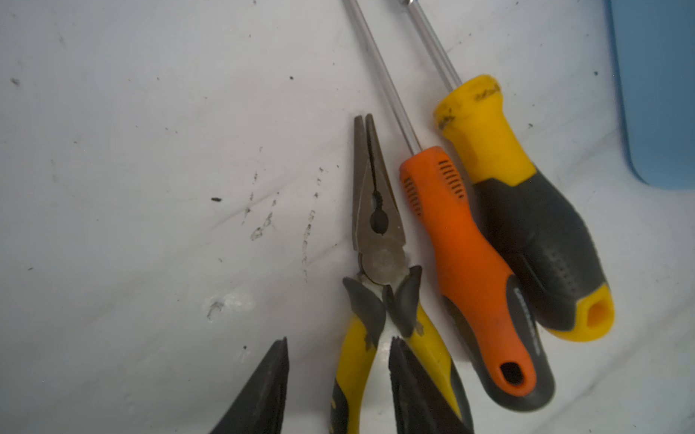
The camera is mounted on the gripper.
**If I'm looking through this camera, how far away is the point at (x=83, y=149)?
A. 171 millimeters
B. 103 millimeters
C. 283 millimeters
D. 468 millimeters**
B

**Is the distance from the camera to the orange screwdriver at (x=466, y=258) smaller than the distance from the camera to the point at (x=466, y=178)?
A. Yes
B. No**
A

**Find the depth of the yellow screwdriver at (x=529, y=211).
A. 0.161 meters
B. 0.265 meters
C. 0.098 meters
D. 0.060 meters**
C

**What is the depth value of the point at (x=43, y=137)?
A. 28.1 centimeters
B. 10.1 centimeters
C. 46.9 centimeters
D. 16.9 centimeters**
B

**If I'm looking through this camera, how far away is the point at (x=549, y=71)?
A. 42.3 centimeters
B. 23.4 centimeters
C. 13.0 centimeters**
C

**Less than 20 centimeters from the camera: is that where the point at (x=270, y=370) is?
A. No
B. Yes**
B

